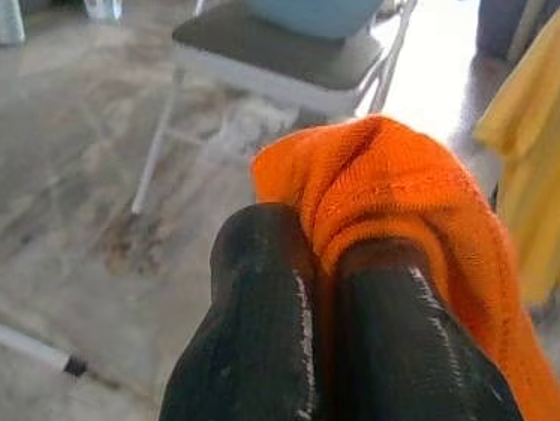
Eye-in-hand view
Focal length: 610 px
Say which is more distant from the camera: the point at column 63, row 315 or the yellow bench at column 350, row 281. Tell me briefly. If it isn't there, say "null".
null

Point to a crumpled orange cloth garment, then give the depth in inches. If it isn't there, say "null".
column 418, row 217, 3in

